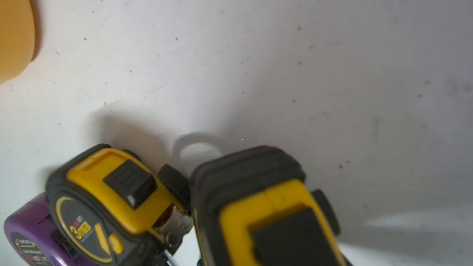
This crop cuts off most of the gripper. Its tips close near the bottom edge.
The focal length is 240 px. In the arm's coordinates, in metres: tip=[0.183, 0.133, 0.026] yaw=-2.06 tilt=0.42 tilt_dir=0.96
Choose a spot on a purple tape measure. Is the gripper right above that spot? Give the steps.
Purple tape measure: at (35, 238)
Spot straight below the gripper: (251, 213)
Offset right in the picture ≈ -0.134 m
Offset up in the picture ≈ -0.044 m
Picture right, in the arm's axes = (cos(yaw), sin(yaw)) = (cos(-2.06), sin(-2.06)) = (-0.470, -0.883)
Picture up, in the arm's axes = (-sin(yaw), cos(yaw)) = (0.883, -0.470)
Move = offset right × picture right + offset up × picture up = -0.134 × (-0.470, -0.883) + (-0.044) × (0.883, -0.470) = (0.024, 0.139) m
New position = tip + move = (0.183, 0.133) + (0.024, 0.139) = (0.207, 0.272) m
Length of the move = √(0.024² + 0.139²) = 0.141 m
Lined up (within 0.02 m)? 0.141 ≥ 0.02, so no
